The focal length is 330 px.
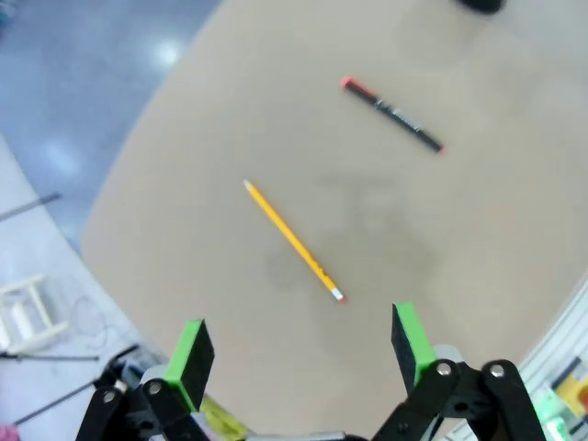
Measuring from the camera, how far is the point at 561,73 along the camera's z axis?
0.945 feet

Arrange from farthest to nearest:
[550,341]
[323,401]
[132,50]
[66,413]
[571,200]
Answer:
[66,413] > [132,50] > [550,341] > [323,401] > [571,200]

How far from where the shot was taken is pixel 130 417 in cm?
8.8

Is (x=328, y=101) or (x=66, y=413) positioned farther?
(x=66, y=413)

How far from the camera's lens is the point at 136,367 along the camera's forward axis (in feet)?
5.312

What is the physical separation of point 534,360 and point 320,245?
43.7 centimetres

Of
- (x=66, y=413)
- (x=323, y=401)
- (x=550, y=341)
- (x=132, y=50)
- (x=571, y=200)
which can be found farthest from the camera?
(x=66, y=413)

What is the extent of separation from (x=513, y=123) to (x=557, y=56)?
0.130 meters

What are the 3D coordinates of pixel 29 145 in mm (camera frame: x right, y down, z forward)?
(-1955, -600, 1850)

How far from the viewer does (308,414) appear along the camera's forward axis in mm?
398

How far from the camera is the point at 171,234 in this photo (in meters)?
0.431

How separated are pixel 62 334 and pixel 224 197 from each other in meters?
2.331

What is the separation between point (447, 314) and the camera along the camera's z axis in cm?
34.7

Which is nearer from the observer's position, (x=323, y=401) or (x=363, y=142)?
(x=363, y=142)

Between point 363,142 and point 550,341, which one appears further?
point 550,341

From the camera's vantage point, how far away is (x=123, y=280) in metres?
0.462

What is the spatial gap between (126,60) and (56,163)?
32.61 inches

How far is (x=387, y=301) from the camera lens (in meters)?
0.365

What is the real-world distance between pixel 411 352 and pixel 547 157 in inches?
13.60

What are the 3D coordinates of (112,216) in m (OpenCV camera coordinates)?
(-0.280, -0.016, 0.459)

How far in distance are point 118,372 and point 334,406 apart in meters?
1.740

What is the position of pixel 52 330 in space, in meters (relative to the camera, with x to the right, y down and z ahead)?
(-1.680, 0.715, 1.802)

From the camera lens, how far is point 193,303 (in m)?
0.430
